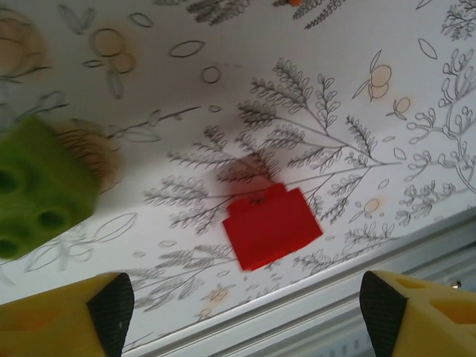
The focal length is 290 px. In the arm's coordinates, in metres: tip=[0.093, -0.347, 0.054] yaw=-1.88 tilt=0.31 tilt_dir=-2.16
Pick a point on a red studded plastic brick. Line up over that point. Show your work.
Red studded plastic brick: pixel (270, 224)
Going straight down, the gripper lands at: (237, 263)
Offset right in the image ≈ 0.013 m
Offset up in the image ≈ 0.011 m
Image right, in the arm's axes = (cos(yaw), sin(yaw)) = (cos(-1.88), sin(-1.88)) = (-0.304, -0.953)
Image up, in the arm's axes = (-sin(yaw), cos(yaw)) = (0.953, -0.304)
Move = offset right * image right + offset up * image up = 0.013 * (-0.304, -0.953) + 0.011 * (0.953, -0.304) = (0.007, -0.016) m
New position = tip + move = (0.093, -0.347) + (0.007, -0.016) = (0.100, -0.363) m
Distance to move = sqrt(0.007^2 + (-0.016)^2) = 0.017 m
Lined up before moving (within 0.02 m)? 0.017 < 0.02, so yes
